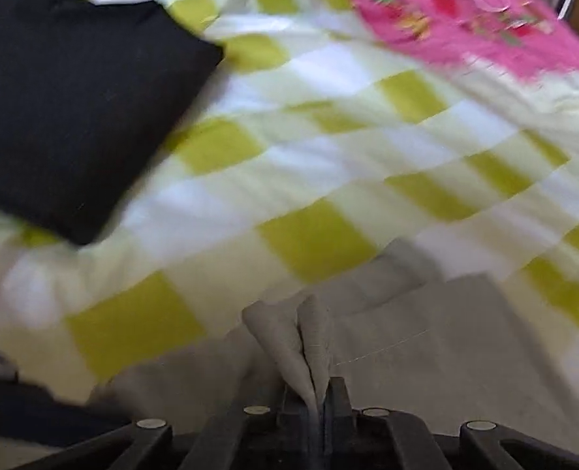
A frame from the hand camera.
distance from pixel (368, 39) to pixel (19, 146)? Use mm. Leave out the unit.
475
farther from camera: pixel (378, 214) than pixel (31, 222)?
yes
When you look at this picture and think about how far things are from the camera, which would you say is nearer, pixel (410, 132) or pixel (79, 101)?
pixel (79, 101)
